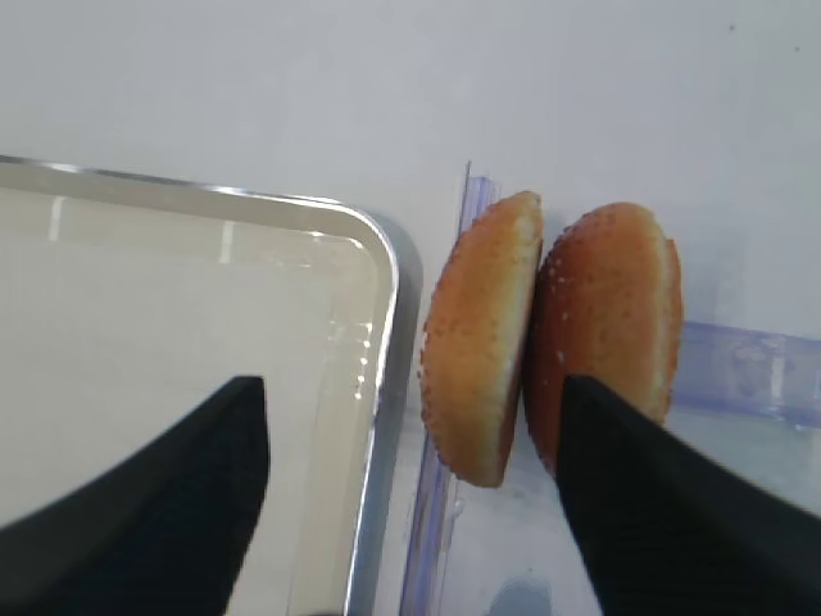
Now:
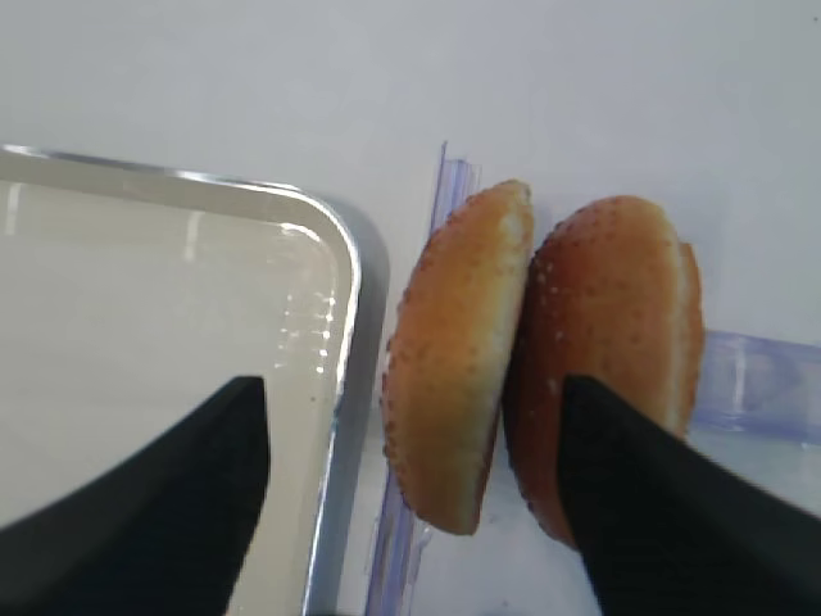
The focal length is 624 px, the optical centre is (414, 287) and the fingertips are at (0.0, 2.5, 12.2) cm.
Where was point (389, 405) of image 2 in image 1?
[426, 373]
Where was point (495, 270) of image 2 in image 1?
[511, 260]
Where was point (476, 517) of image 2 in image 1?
[501, 471]
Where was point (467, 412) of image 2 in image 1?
[490, 372]
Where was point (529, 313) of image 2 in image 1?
[541, 299]
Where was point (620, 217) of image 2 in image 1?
[615, 219]
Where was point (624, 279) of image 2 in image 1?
[617, 268]
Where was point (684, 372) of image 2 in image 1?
[667, 341]
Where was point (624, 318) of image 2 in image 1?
[617, 299]
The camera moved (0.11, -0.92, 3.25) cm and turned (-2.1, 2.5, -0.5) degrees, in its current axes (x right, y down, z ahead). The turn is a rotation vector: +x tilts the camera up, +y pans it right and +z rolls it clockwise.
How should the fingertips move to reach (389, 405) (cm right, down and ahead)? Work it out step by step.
In image 1: (426, 373)
Lens distortion: small
Corrected for the turn = (426, 373) rotated by (2.1, -2.5, 0.5) degrees = (398, 350)
Parallax in y = 350 − 405 = -55 px
Pixels from centre = 350 − 287 = 63 px
Depth = (focal length × move down − pixels from centre × move ahead) ÷ parallax = (624 × (-0.92) − 63 × 3.25) ÷ (-55) = (-574.08 − 204.75) ÷ (-55) = -778.83 ÷ (-55) = 14.2 cm
Right of the camera = (x − centre x) × depth ÷ focal length = (389 − 414) × 14.2 ÷ 624 = -0.6 cm
Down from the camera = (y − centre y) × depth ÷ focal length = (405 − 287) × 14.2 ÷ 624 = 2.7 cm
From the fingertips = (right, down, depth) − fingertips = (-0.6, 2.7, 14.2) − (0.0, 2.5, 12.2) = (-0.6, 0.2, 2.0) cm
Would closing now pinch that exact spot? no
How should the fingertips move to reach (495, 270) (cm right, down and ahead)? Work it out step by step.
In image 1: (511, 260)
Lens distortion: small
Corrected for the turn = (511, 260) rotated by (2.1, -2.5, 0.5) degrees = (484, 238)
Parallax in y = 238 − 270 = -32 px
Pixels from centre = 238 − 287 = -49 px
Depth = (focal length × move down − pixels from centre × move ahead) ÷ parallax = (624 × (-0.92) − (-49) × 3.25) ÷ (-32) = (-574.08 − (-159.25)) ÷ (-32) = -414.83 ÷ (-32) = 13.0 cm
Right of the camera = (x − centre x) × depth ÷ focal length = (495 − 414) × 13.0 ÷ 624 = 1.7 cm
Down from the camera = (y − centre y) × depth ÷ focal length = (270 − 287) × 13.0 ÷ 624 = -0.4 cm
From the fingertips = (right, down, depth) − fingertips = (1.7, -0.4, 13.0) − (0.0, 2.5, 12.2) = (1.7, -2.9, 0.8) cm
Would closing now pinch that exact spot? no
